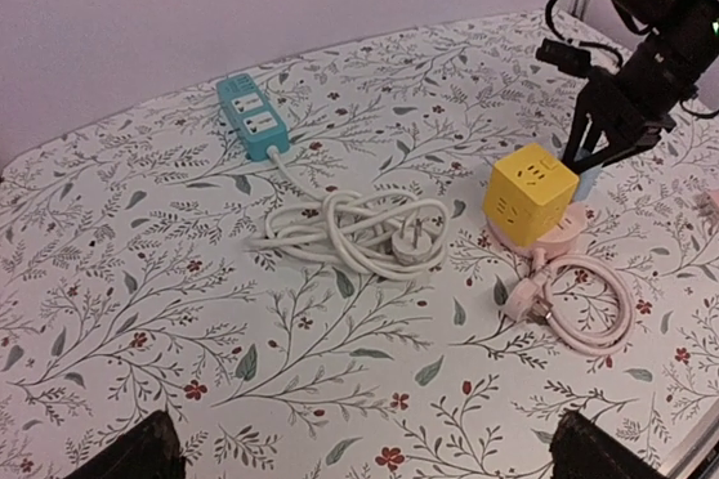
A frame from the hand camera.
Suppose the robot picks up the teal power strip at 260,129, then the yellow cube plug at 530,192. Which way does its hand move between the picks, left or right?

right

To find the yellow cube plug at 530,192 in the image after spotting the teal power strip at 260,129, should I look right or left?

right

